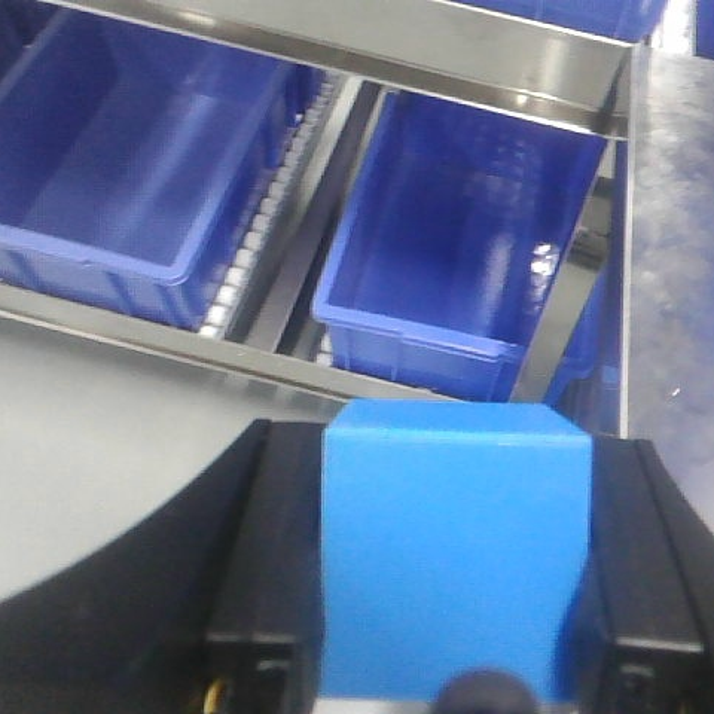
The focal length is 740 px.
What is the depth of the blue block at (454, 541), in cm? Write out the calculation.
True size ≈ 3.7 cm
Edges: (452, 675), (458, 403)
Apparent size = √((458 − 452)² + (675 − 403)²) = 272 px
Depth = focal length × true size / apparent size = 740 × 3.7 / 272 = 10.1 cm
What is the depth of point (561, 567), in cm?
9.6
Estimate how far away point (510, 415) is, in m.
0.105
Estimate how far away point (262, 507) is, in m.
0.095
